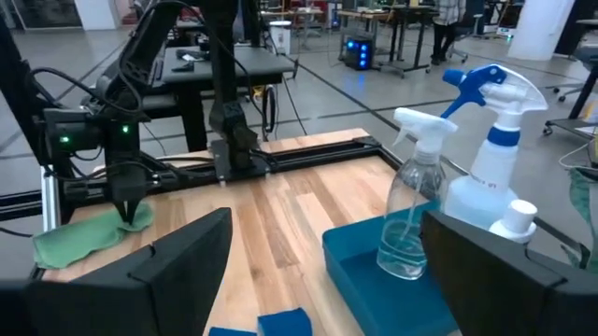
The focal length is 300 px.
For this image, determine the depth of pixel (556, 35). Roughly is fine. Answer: It's 4.7 m away.
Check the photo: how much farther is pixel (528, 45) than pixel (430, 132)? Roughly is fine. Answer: Roughly 4.6 m farther from the camera.
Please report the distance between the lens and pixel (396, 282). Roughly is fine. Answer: 0.5 m or so.
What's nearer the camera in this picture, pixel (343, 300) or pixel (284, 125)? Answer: Pixel (343, 300) is in front.
